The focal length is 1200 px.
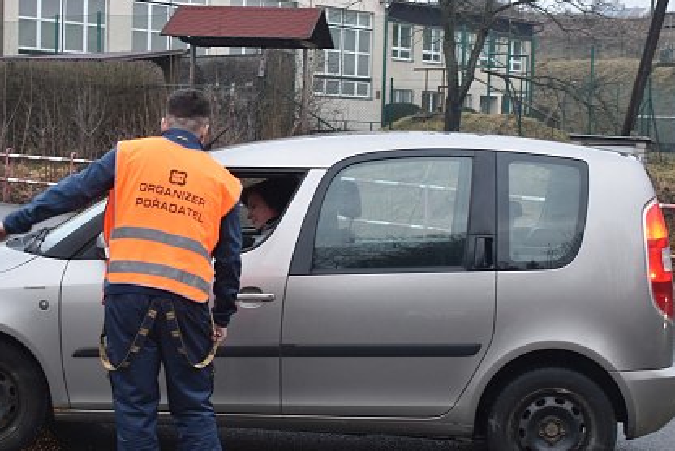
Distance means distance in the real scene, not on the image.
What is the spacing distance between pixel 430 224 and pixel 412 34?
4126cm

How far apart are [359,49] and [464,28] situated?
10.1 m

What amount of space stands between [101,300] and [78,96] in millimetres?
19388

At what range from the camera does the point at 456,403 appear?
18.5ft

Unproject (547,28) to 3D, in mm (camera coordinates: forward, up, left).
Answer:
(33581, 5491, -5853)

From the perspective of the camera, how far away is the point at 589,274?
5617mm

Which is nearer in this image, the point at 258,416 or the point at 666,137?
the point at 258,416

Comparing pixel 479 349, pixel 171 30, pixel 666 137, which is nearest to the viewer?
pixel 479 349

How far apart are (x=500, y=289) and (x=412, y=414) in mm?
716

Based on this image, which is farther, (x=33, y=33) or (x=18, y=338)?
(x=33, y=33)

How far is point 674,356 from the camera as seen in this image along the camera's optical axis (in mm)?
5826

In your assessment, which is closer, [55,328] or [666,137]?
[55,328]

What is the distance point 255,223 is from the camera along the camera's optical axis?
5.84 metres

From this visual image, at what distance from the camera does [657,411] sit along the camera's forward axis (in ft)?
18.7

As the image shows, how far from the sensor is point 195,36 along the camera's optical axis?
69.0 feet

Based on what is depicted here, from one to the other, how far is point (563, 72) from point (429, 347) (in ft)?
106

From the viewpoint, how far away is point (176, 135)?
16.0 feet

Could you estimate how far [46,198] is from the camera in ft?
15.9

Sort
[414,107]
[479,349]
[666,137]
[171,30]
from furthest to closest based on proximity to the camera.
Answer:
1. [414,107]
2. [666,137]
3. [171,30]
4. [479,349]

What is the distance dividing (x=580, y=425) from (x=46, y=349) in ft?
8.35

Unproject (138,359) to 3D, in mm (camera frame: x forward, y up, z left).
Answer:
(4710, -524, 779)

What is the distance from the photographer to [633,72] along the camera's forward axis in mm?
44214

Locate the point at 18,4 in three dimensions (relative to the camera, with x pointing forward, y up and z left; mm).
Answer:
(38383, 7055, 10157)
